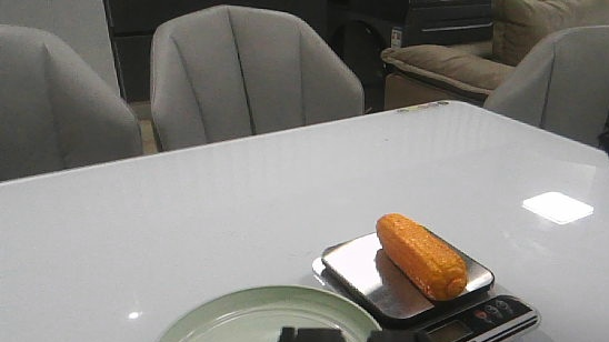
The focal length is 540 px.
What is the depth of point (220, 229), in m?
0.685
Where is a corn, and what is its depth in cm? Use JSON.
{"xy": [423, 255], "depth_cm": 50.2}
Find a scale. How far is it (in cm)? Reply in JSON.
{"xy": [470, 324], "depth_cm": 50.1}
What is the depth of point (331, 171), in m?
0.849
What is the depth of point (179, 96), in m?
1.111
